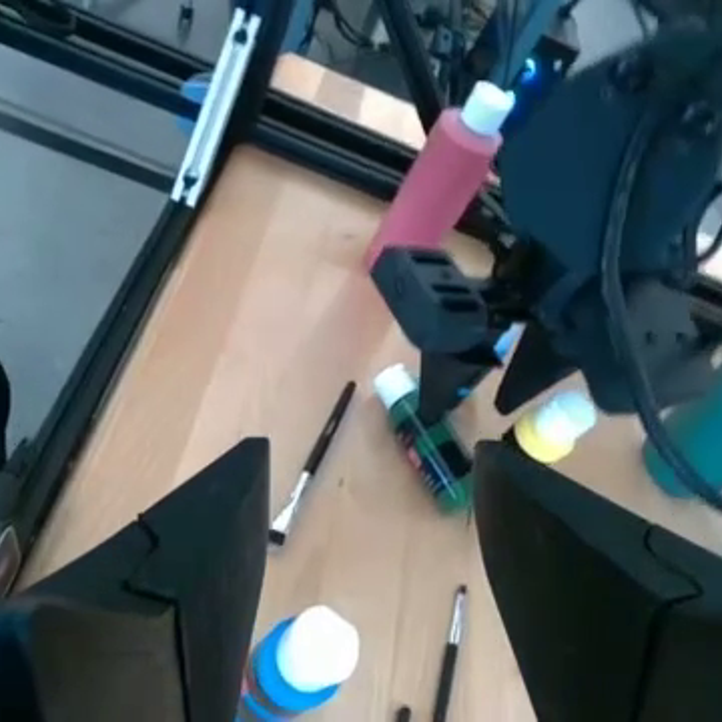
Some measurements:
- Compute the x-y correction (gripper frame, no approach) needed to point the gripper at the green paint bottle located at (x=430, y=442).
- Right: 5.9cm, down: 13.7cm.
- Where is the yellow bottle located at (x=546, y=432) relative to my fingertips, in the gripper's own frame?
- Right: 11.8cm, down: 11.5cm, forward: 23.5cm.
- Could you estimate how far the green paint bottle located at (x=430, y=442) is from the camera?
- 40.6cm.
